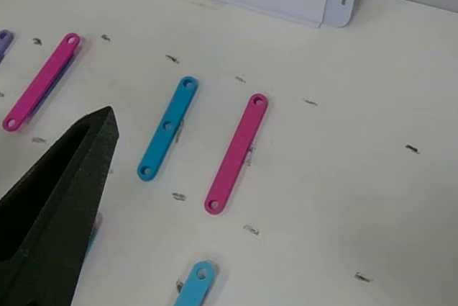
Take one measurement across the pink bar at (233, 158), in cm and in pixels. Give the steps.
True size: about 12.8 cm
Endpoints: (210, 213), (262, 94)
Size in the image = sqrt((262 - 210)^2 + (213 - 94)^2) = 130 px
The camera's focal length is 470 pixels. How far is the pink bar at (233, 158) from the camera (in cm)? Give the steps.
Depth = focal length * true size / size in the image = 470 * 12.8 / 130 = 46.3 cm
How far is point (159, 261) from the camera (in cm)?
42.1
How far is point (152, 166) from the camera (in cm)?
45.4
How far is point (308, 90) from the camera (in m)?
0.48
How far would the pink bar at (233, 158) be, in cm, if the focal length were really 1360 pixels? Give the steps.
Depth = focal length * true size / size in the image = 1360 * 12.8 / 130 = 133.9 cm
